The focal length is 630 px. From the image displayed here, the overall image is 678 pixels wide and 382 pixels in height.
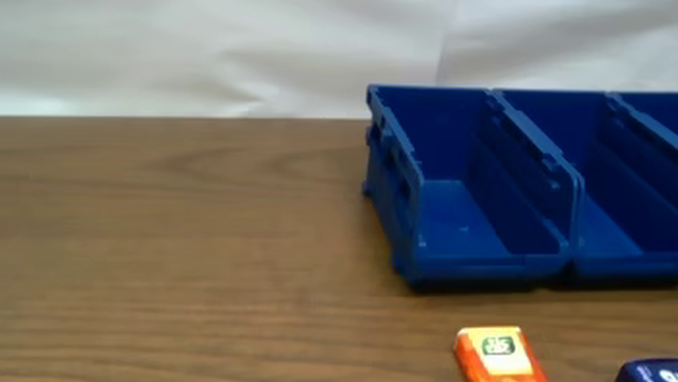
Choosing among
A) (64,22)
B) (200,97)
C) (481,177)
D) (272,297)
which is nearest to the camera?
(272,297)

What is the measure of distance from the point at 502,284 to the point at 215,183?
0.764ft

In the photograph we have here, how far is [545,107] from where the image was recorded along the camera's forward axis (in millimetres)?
513

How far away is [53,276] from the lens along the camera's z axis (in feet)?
1.253

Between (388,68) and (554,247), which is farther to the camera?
(388,68)

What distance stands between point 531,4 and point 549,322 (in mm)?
332

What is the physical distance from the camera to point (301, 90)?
61.0cm

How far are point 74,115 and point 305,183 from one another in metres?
0.245

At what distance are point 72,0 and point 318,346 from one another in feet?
1.254

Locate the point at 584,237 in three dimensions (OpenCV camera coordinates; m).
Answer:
(0.179, 0.035, 0.473)

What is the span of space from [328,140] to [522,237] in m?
0.220

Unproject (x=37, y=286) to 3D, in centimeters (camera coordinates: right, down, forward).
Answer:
(-18.5, 5.8, 37.1)

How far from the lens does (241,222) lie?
1.496ft

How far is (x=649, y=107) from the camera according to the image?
0.532 m

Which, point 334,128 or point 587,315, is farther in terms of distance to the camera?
point 334,128

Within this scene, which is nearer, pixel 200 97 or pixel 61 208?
pixel 61 208

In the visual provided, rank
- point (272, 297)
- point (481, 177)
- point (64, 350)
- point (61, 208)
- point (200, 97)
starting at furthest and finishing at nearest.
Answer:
point (200, 97), point (481, 177), point (61, 208), point (272, 297), point (64, 350)

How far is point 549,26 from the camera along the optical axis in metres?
0.612

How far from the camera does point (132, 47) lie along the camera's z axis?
56.5 centimetres

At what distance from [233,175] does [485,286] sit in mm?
221

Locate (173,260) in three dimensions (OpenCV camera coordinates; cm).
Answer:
(-11.0, 4.6, 40.8)

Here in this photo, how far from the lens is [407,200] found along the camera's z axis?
1.310 ft

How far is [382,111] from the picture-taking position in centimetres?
44.3
